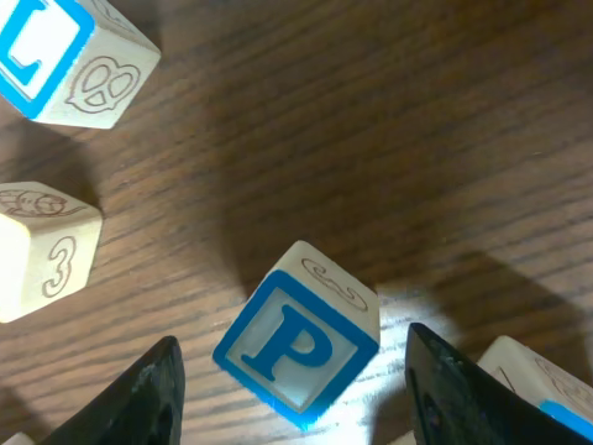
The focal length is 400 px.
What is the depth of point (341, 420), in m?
0.124
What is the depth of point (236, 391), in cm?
13.1
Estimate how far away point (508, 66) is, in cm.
10.0
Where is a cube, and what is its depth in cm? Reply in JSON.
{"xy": [297, 346], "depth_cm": 9.0}
